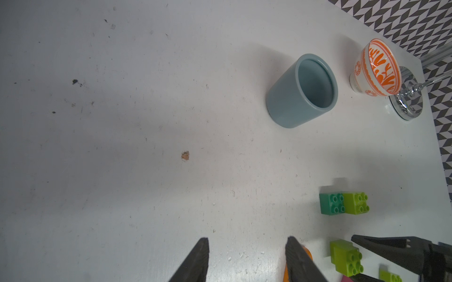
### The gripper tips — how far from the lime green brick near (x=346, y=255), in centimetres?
23.0 cm

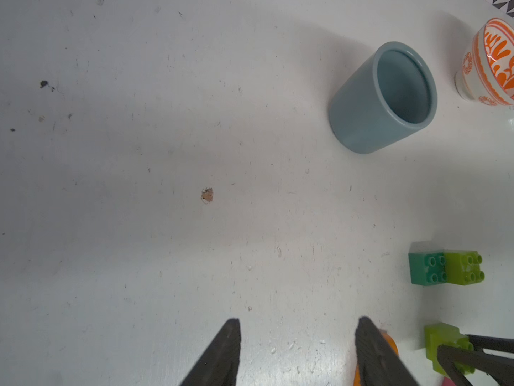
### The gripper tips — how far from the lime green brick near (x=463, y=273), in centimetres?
25.0 cm

